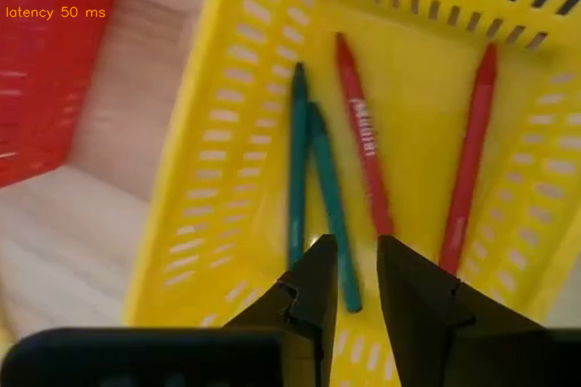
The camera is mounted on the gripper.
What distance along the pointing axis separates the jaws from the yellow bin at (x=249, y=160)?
4.8 centimetres

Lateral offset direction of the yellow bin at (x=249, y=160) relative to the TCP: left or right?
Left

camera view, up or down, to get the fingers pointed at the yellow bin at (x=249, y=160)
Up

